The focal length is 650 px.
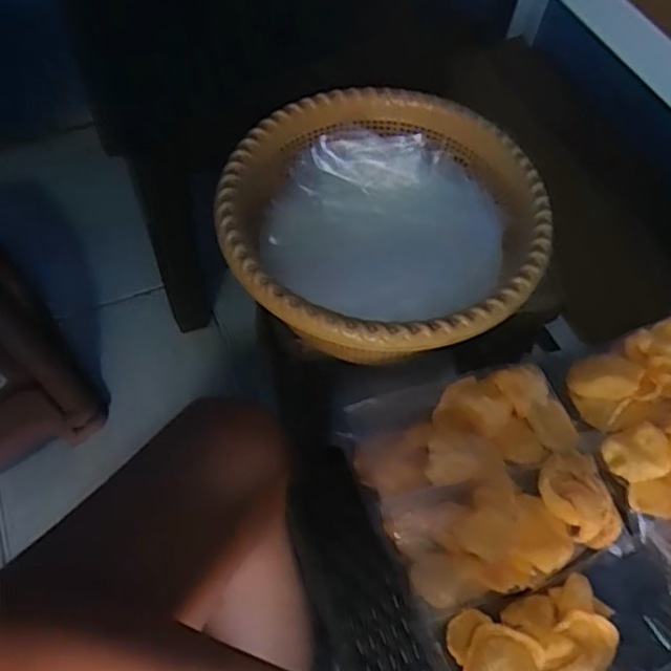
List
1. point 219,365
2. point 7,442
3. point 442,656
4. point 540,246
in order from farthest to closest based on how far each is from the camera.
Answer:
point 219,365
point 7,442
point 540,246
point 442,656

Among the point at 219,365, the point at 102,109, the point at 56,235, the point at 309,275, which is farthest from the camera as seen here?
the point at 56,235

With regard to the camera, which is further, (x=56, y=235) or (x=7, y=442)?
(x=56, y=235)

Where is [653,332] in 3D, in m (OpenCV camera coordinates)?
(0.269, -0.002, 0.548)

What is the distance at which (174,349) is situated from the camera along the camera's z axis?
111.6cm

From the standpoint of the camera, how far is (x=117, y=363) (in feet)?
3.688

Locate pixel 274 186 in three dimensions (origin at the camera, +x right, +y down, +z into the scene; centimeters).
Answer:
(-5.6, -13.6, 58.9)

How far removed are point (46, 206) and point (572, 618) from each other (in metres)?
1.249

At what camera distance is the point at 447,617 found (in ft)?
1.536

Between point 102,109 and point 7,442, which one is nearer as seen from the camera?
point 7,442

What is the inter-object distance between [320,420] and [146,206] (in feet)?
2.342

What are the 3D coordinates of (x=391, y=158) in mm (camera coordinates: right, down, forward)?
(52, -164, 601)

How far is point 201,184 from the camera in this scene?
114.9cm

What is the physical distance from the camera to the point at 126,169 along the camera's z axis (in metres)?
1.171

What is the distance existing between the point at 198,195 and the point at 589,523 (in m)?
0.928

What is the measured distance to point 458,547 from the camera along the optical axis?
1.535ft

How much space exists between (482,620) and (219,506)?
0.672 ft

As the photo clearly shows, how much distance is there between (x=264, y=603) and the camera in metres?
0.567

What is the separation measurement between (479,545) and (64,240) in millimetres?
1228

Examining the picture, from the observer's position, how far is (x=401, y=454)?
1.697 feet

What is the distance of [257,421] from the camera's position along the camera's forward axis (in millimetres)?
513

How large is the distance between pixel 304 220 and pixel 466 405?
22.5 cm

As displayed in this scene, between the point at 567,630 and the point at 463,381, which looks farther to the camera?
the point at 463,381
